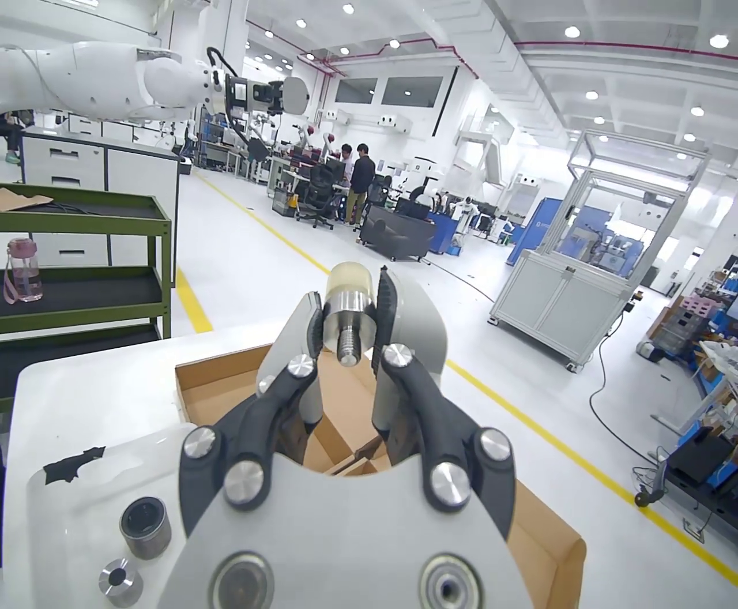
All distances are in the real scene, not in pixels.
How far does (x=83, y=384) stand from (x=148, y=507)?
327mm

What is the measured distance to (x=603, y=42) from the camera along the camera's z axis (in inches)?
111.14

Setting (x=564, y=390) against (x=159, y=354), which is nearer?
(x=159, y=354)

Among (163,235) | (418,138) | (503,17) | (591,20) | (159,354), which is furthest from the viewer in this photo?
(418,138)

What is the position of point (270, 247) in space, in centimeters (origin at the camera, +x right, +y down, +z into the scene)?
(-92.4, -44.1, 282.5)

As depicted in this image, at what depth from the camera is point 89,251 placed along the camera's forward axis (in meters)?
1.430

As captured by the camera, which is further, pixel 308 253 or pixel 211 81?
pixel 308 253

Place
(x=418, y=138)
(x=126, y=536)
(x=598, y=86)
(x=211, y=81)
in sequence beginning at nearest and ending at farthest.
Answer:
1. (x=126, y=536)
2. (x=211, y=81)
3. (x=598, y=86)
4. (x=418, y=138)

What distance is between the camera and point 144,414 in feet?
1.589

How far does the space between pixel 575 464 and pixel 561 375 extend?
93.8cm

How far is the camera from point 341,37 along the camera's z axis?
4.939 m

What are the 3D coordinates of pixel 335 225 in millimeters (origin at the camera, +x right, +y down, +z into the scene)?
(-408, -1027, 4363)

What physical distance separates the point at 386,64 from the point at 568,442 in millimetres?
7134

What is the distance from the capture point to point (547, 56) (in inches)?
137.25

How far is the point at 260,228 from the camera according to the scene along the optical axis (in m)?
3.243

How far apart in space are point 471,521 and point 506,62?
4.822 m

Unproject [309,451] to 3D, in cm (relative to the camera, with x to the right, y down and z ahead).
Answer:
(-9.6, 30.0, 50.5)

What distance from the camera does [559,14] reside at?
8.848ft

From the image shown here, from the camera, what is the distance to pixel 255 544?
47 mm

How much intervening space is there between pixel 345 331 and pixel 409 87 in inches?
276.39

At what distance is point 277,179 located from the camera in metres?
4.580

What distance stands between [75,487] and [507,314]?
9.027ft

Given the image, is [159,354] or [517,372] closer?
[159,354]
